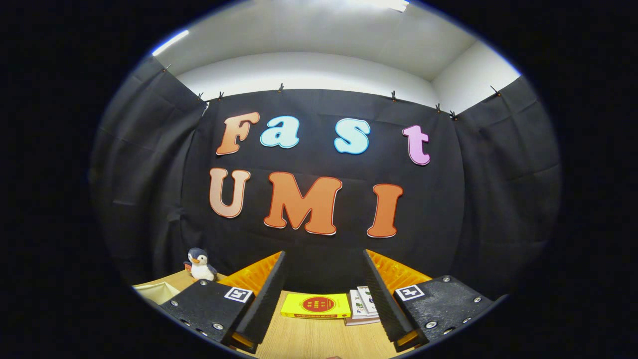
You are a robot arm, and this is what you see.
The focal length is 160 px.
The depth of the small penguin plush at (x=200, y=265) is 48.6 cm.
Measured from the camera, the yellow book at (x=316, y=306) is 45.4 cm away.
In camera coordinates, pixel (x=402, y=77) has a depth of 109.5 cm.
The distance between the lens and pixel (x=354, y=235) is 74.6 cm.
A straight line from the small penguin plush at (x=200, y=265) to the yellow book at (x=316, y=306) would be 54.1 cm long.
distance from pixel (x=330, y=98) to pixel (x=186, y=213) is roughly 130.2 cm
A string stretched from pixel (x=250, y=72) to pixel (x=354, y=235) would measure 180.2 cm.
